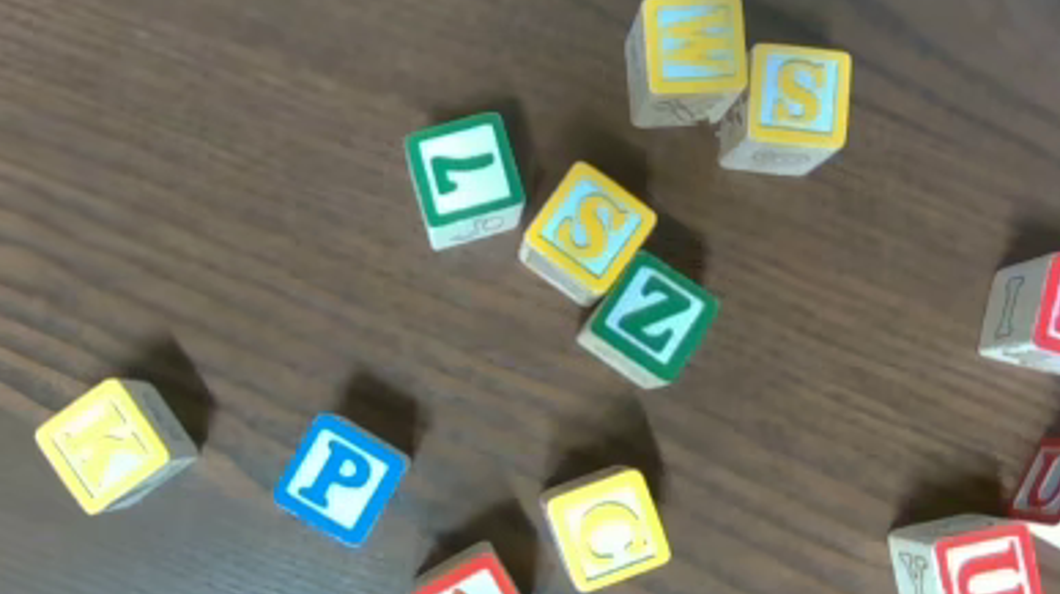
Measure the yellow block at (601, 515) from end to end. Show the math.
True size ≈ 3.2 cm
Endpoints: (587, 476), (625, 579)
Size in the image = √((625 - 587)² + (579 - 476)²) = 110 px
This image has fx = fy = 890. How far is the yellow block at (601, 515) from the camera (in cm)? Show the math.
Depth = focal length × true size / size in the image = 890 × 3.2 / 110 = 25.9 cm
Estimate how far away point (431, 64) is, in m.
0.30
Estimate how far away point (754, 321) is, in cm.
29.6
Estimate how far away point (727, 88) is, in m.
0.27
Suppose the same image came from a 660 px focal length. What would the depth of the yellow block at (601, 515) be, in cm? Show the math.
Depth = focal length × true size / size in the image = 660 × 3.2 / 110 = 19.2 cm
